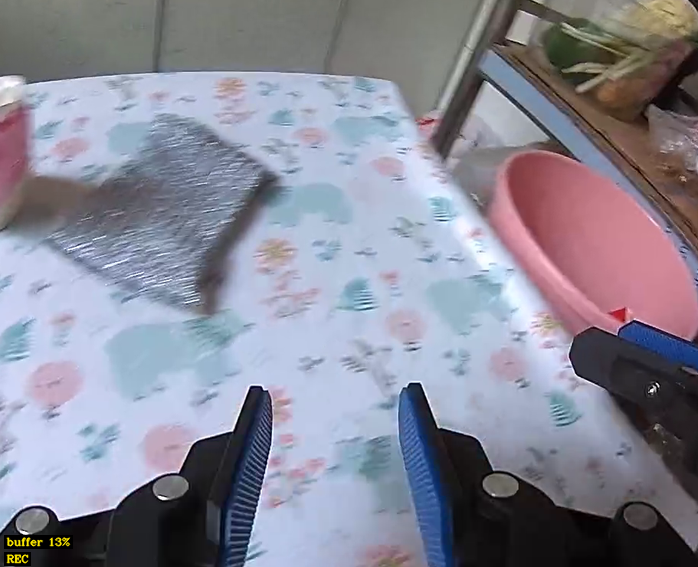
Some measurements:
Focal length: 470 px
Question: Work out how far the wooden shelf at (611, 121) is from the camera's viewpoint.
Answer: It's about 495 millimetres away.

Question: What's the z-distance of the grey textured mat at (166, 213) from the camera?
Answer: It's about 237 millimetres away.

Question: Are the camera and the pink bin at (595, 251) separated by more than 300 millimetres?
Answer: Yes

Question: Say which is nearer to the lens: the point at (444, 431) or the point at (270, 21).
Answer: The point at (444, 431) is closest.

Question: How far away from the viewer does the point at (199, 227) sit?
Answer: Depth: 238 millimetres.

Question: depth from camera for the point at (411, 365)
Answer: Its depth is about 230 millimetres.

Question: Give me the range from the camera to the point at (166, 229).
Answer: Depth: 231 millimetres.

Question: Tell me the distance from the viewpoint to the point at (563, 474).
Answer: It's 206 millimetres away.

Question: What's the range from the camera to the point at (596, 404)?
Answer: Somewhere near 235 millimetres.

